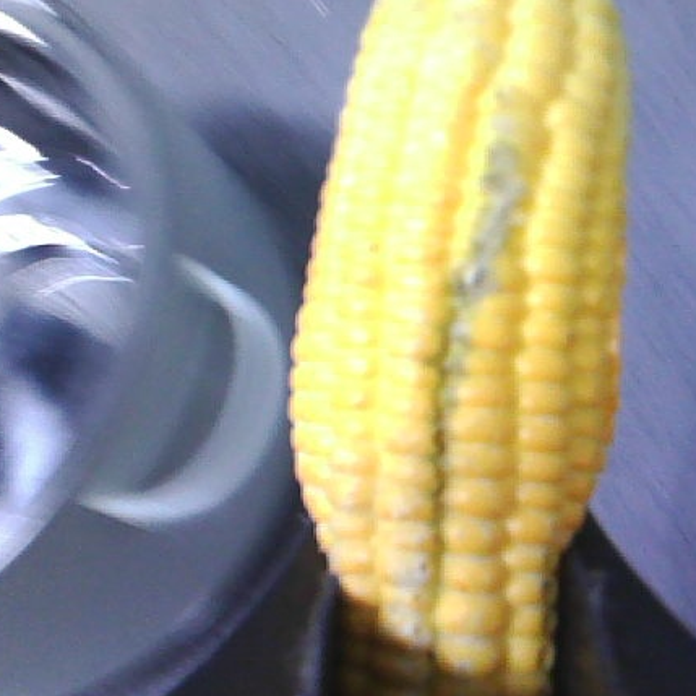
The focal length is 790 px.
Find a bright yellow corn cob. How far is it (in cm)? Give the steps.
Location: (456, 370)
Opposite edges: (295, 353), (617, 367)
Span in the image = sqrt((617 - 295)^2 + (367 - 353)^2) = 322 px
Physical span: about 3.5 cm
Distance from the camera = focal length * physical span / span in the image = 790 * 3.5 / 322 = 8.6 cm
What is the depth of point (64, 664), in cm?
25.2
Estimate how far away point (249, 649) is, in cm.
7.5
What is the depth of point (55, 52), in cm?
26.8
